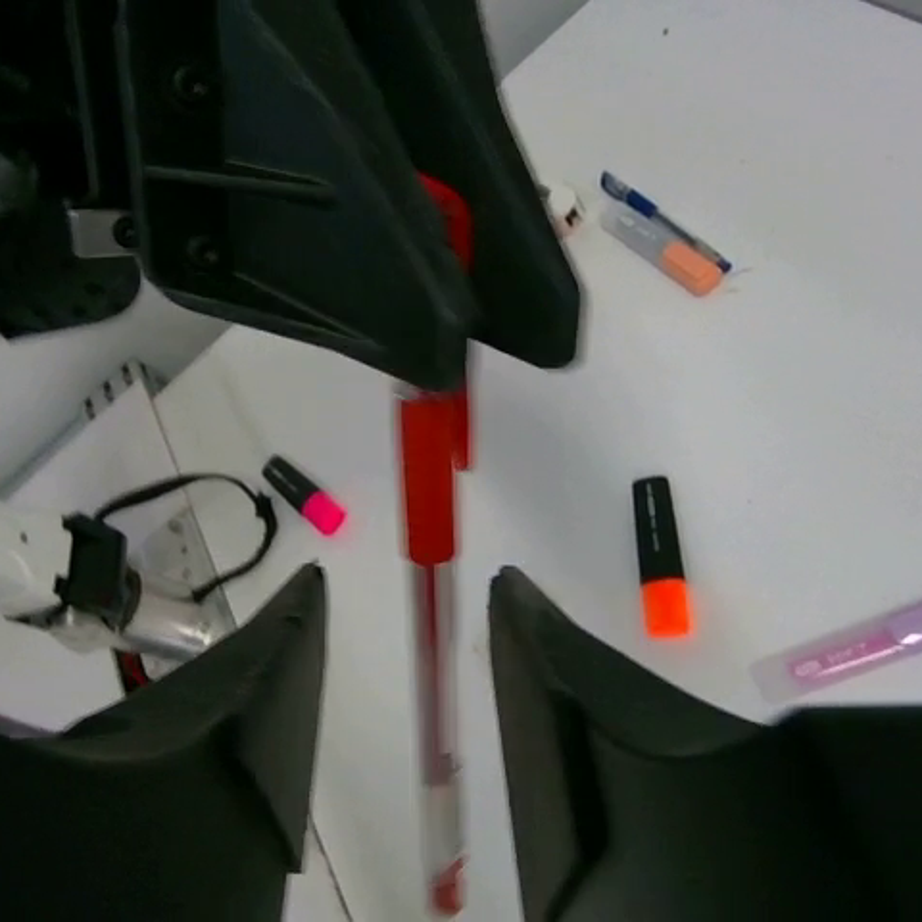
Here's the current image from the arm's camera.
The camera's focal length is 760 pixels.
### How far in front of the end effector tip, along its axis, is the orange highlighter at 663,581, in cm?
approx. 17.0 cm

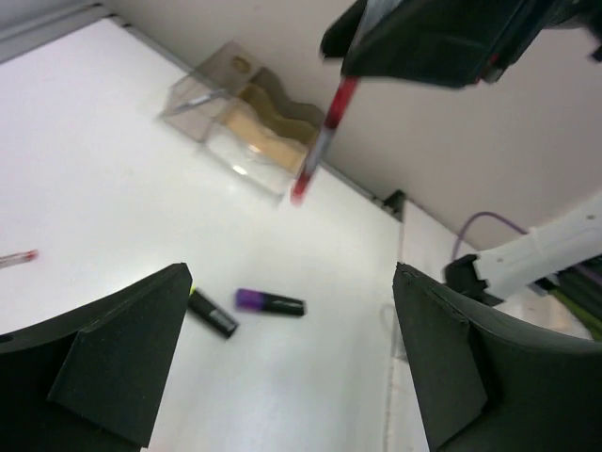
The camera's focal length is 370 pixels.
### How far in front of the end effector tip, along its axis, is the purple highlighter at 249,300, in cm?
approx. 15.7 cm

